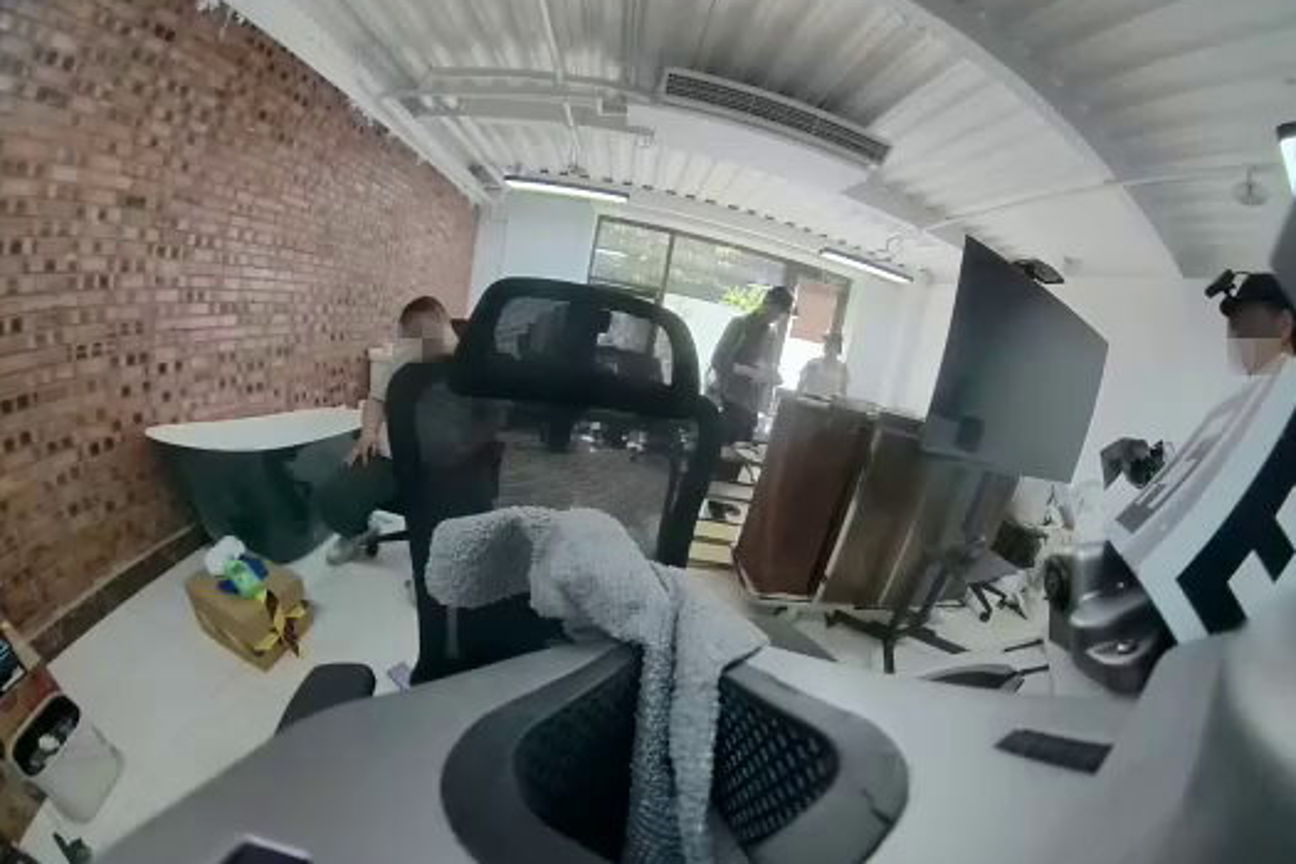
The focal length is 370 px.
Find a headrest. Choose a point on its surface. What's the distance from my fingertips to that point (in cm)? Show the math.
Where the fingertips would meet: at (694, 606), depth: about 11.0 cm
Headrest: at (561, 344), depth: about 45.0 cm
Forward = object depth - fingertip depth = 45.0 - 11.0 = 34.0 cm
Right of the fingertips: about -14.2 cm
Down from the fingertips: about -16.7 cm
Distance = sqrt(forward^2 + right^2 + down^2) = sqrt(34.0^2 + (-14.2)^2 + (-16.7)^2) = 40.5 cm
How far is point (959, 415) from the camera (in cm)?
91.5
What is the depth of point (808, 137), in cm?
161.2
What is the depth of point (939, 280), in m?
3.419
